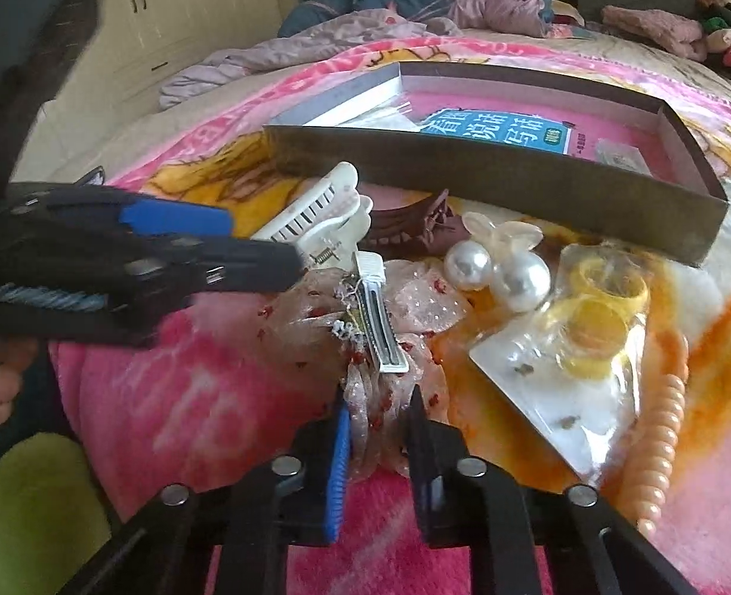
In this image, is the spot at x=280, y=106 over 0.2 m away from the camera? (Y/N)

Y

